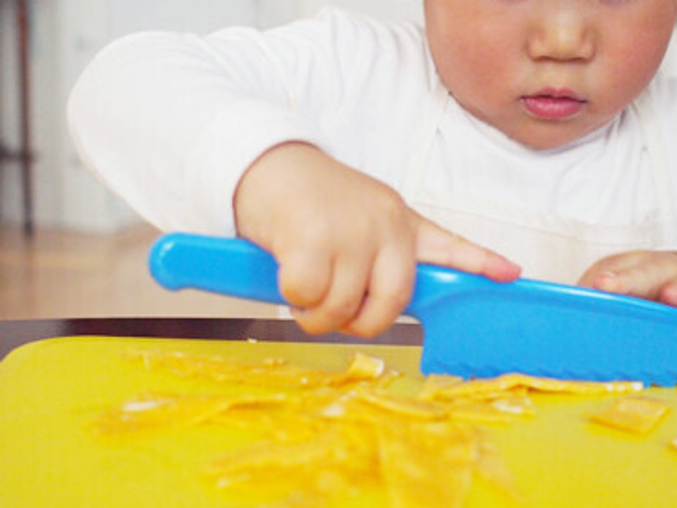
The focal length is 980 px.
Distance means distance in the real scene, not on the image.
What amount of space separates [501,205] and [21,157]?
2521mm

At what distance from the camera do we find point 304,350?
2.18ft

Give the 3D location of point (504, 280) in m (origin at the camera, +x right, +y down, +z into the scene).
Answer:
(0.10, 0.02, 0.57)

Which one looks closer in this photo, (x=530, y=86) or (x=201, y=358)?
(x=201, y=358)

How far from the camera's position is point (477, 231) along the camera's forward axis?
3.04 feet

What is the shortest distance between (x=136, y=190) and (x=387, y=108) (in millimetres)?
331

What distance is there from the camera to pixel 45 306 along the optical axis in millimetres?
2233

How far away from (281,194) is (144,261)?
90.1 inches

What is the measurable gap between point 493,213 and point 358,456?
508 mm

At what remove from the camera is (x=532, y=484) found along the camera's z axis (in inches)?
17.9

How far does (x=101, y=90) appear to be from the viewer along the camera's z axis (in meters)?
0.76

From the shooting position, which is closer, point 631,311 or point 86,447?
point 86,447

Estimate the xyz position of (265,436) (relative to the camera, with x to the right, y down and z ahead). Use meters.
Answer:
(-0.04, 0.09, 0.51)

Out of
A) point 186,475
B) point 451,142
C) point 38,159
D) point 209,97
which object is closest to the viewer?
point 186,475

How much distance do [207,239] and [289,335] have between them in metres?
0.18

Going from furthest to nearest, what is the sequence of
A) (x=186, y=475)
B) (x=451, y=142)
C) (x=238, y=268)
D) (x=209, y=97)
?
(x=451, y=142), (x=209, y=97), (x=238, y=268), (x=186, y=475)

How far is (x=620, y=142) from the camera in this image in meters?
0.98

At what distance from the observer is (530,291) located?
585 millimetres

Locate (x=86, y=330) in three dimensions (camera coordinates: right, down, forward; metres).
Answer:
(-0.18, 0.05, 0.69)

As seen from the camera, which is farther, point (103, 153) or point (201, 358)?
point (103, 153)

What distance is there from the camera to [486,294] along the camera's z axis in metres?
0.58

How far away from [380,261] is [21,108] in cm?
289

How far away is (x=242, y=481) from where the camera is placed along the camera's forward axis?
1.45 ft
